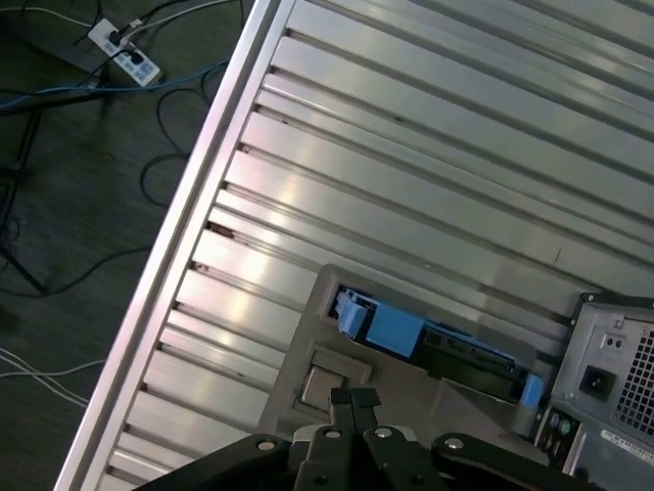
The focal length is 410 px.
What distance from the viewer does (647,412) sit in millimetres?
289

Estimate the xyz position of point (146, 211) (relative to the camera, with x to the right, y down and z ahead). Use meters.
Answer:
(-0.527, -0.115, 1.197)

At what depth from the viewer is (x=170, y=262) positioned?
1.256ft

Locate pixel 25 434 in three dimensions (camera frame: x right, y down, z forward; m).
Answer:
(-0.877, 0.538, 1.174)

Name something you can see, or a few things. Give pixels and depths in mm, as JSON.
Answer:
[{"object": "disk", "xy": [429, 339], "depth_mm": 224}]

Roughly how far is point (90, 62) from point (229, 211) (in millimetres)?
1107

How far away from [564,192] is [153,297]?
1.331 feet

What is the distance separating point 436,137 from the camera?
0.392 m

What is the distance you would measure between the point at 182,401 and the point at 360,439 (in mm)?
301

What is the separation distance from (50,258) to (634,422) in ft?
4.492

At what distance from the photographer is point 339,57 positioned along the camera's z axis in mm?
390

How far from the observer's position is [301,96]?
15.25 inches

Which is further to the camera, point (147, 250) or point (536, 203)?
point (147, 250)

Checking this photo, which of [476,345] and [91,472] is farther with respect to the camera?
[91,472]

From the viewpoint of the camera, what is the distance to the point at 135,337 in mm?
372

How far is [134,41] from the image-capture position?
1.224m

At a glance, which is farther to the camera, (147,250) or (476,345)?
(147,250)

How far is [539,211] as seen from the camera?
1.273 ft
